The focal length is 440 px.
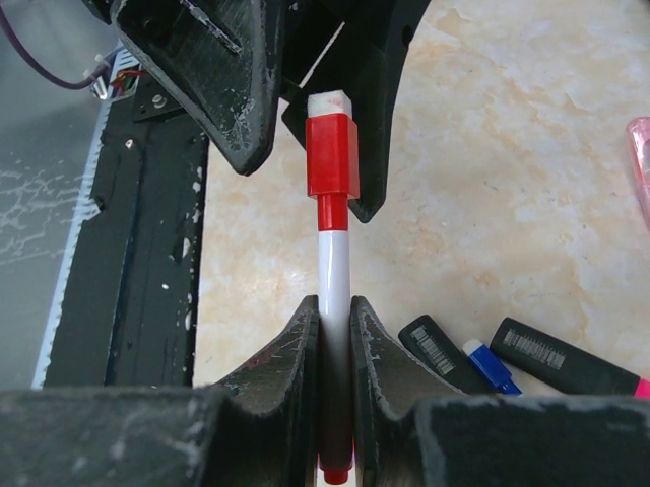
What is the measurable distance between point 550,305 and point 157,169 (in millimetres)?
349

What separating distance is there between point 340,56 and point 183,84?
73mm

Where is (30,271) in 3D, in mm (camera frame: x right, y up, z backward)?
(-258, -25, -398)

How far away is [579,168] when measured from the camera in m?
0.29

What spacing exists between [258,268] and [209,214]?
7.5 centimetres

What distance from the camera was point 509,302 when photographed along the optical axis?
267 millimetres

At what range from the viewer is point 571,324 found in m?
0.25

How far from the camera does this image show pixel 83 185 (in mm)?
434

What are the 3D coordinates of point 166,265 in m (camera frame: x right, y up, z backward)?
(-0.127, -0.018, -0.361)

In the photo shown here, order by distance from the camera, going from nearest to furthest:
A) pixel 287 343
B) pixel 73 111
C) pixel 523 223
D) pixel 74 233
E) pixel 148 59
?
pixel 287 343 → pixel 148 59 → pixel 523 223 → pixel 74 233 → pixel 73 111

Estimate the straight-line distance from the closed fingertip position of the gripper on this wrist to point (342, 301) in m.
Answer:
0.03

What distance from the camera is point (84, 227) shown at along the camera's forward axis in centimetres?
40.3

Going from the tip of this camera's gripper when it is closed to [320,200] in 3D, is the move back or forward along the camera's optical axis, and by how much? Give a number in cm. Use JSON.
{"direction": "back", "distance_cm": 2.2}

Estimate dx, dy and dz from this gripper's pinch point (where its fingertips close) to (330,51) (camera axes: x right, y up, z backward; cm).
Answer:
(-0.2, 10.4, -4.0)

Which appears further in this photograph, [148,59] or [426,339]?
[426,339]

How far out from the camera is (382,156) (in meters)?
0.16

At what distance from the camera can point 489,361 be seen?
24.3 centimetres

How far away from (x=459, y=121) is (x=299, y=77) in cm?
18.1

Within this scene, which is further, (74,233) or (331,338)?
(74,233)

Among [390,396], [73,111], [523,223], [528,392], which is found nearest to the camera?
[390,396]

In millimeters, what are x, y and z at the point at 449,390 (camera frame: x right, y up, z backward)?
(22, -25, -75)

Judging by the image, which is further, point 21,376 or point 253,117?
point 21,376

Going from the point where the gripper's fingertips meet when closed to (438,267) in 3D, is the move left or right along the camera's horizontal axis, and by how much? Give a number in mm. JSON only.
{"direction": "right", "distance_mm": 72}

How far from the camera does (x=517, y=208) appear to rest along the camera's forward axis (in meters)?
0.29

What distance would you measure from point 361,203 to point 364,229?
16.2 centimetres

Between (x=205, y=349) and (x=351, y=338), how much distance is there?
0.22 metres

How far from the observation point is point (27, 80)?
1.860ft
